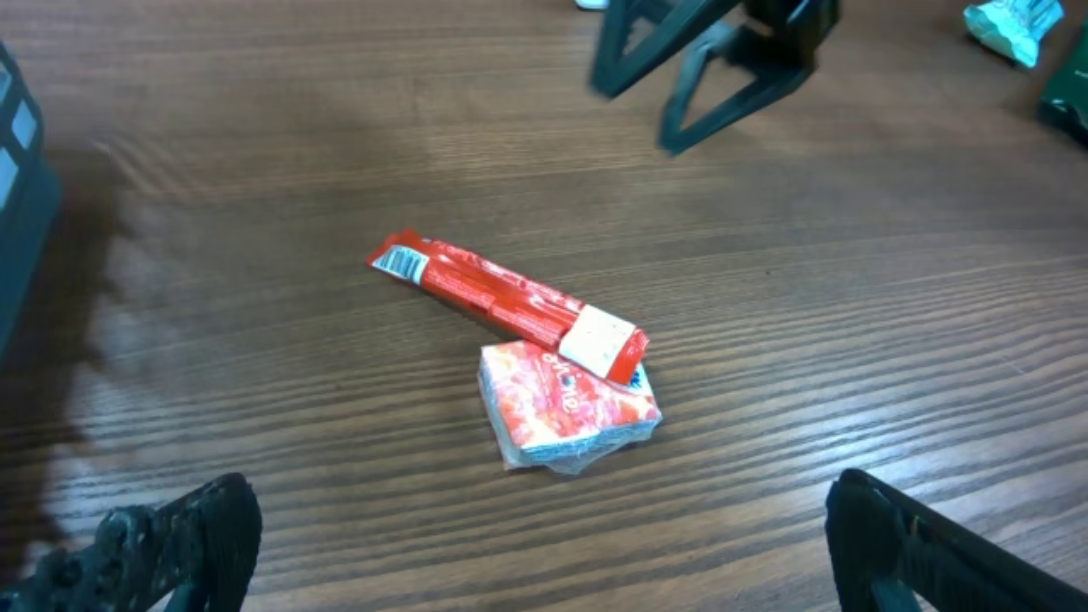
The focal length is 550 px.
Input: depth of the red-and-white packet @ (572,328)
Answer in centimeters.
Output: 25.1 centimeters
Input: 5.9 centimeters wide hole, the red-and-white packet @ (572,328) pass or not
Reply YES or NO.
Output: YES
